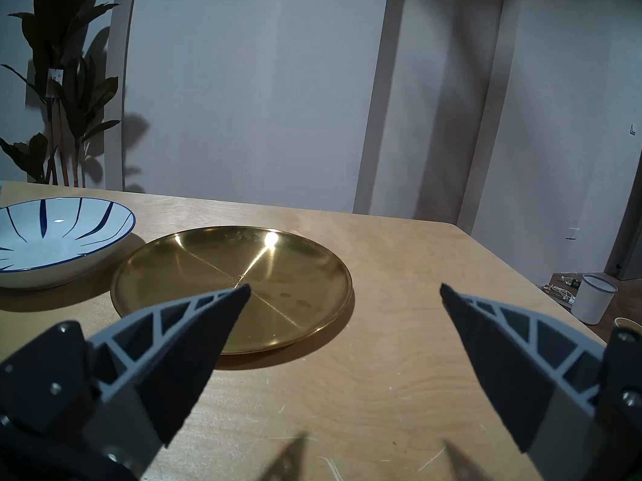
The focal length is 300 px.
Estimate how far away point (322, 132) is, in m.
1.492
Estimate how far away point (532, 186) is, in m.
1.854
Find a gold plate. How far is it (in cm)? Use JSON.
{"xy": [301, 284], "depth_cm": 30.9}
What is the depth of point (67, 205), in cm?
32.9
